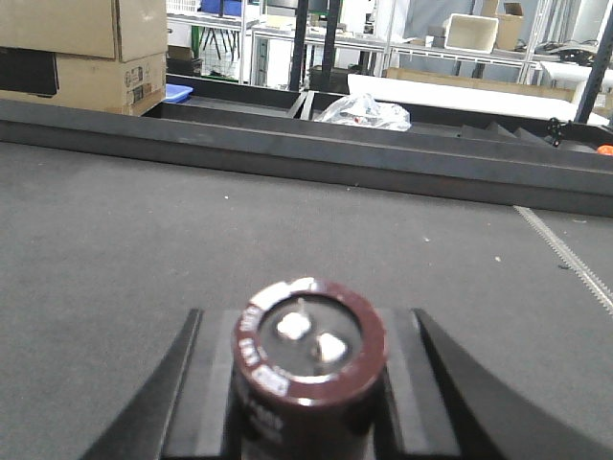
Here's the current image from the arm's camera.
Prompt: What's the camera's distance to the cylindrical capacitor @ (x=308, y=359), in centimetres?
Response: 9.0

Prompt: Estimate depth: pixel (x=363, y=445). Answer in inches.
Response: 3.9

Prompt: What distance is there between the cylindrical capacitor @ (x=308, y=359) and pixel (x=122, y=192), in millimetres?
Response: 669

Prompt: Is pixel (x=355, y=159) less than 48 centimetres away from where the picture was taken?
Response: No.

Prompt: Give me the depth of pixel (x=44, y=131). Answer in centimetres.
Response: 81.5

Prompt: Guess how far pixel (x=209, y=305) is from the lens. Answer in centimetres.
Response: 47.9

